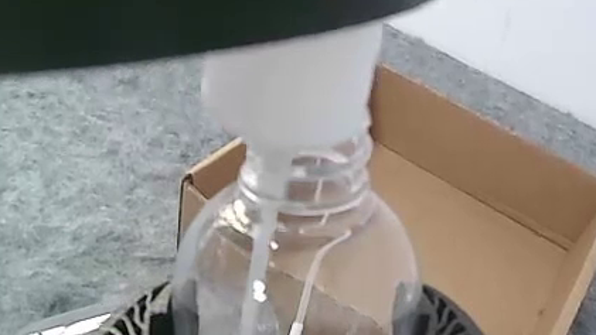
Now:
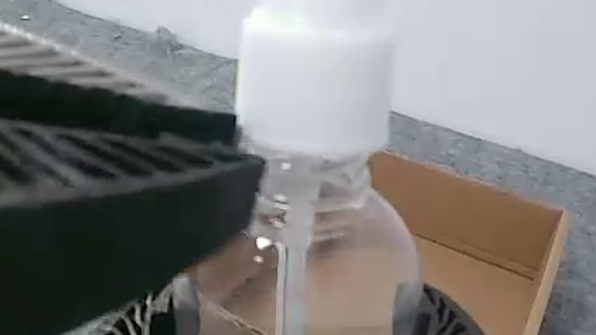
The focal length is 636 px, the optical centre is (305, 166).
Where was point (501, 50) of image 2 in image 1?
[575, 5]
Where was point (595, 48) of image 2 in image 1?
out of view
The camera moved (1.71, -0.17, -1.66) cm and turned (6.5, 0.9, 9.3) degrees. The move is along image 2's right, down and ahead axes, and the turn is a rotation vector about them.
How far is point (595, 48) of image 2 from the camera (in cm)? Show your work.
In image 1: out of view, so can't triangulate
Depth ≈ 43.3 cm
